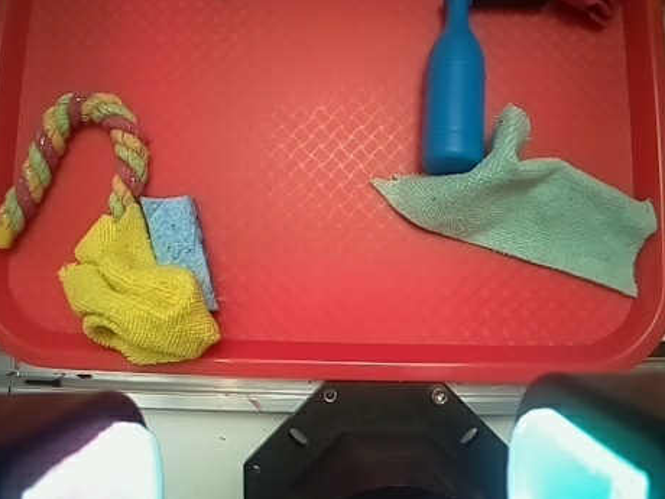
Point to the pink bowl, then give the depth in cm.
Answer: Not in frame
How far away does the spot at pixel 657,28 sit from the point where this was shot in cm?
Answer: 27.4 cm
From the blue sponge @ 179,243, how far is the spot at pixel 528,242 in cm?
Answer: 19.6 cm
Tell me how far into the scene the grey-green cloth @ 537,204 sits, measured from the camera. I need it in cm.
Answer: 27.1 cm
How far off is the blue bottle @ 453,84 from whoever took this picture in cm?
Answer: 26.1 cm
